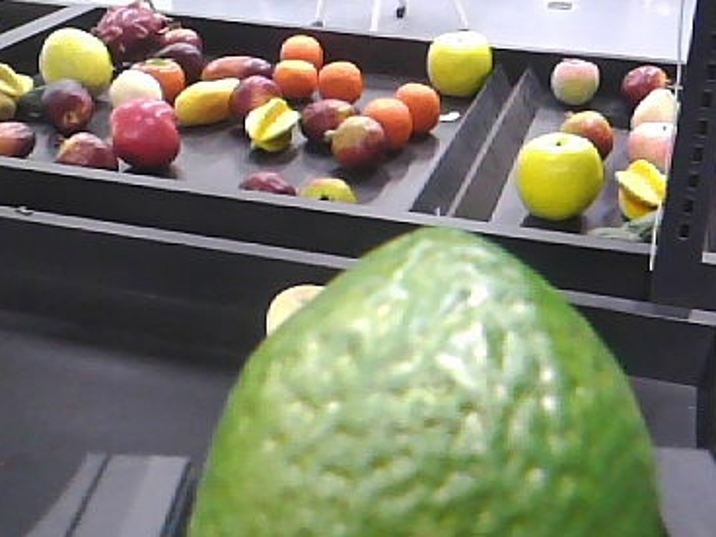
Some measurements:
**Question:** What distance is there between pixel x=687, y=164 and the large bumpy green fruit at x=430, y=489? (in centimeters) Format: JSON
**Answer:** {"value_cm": 82.4}

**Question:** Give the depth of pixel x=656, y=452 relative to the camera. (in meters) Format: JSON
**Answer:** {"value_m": 0.105}

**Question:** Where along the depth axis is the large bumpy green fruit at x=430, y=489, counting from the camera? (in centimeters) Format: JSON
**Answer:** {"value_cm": 8.9}

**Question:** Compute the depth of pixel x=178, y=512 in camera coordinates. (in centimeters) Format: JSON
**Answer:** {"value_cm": 10.0}

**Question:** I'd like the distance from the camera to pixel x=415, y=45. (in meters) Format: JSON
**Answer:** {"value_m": 1.698}

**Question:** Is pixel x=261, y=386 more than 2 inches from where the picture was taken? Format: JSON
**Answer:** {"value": true}

